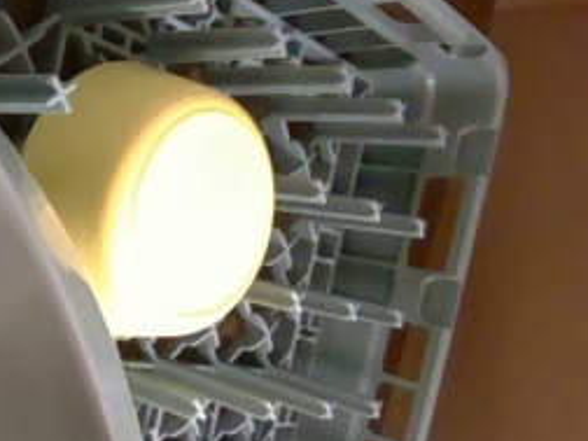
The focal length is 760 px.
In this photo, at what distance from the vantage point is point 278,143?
479 mm

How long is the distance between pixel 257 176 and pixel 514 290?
0.364 m

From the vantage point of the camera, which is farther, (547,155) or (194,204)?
(547,155)

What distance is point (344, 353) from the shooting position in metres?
0.530

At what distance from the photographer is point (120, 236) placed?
0.898 feet

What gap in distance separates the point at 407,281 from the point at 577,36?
0.924ft

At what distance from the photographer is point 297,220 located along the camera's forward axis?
505 mm

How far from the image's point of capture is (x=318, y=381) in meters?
0.486

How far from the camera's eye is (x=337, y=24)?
44.9 centimetres

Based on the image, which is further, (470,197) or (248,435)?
(470,197)

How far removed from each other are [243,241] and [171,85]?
73 mm

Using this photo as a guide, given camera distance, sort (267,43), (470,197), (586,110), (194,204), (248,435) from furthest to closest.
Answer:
(586,110), (470,197), (248,435), (267,43), (194,204)

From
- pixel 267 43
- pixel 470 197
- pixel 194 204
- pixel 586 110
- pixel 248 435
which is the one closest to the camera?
pixel 194 204

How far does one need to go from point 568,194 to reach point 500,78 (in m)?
0.154

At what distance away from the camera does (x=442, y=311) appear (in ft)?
1.716

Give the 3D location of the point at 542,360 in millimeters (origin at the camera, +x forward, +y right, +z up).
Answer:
(612, 182, -107)

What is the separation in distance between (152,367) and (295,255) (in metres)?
0.148

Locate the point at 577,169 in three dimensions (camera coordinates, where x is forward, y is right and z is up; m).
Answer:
(0.643, 0.211, 0.037)

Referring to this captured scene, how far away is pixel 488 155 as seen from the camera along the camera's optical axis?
525 mm

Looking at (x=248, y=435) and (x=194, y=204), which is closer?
(x=194, y=204)

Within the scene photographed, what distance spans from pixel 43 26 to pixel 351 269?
284 mm

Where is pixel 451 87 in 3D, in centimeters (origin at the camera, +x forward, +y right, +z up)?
(52.4, 9.6, 8.3)

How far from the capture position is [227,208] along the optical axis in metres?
0.319
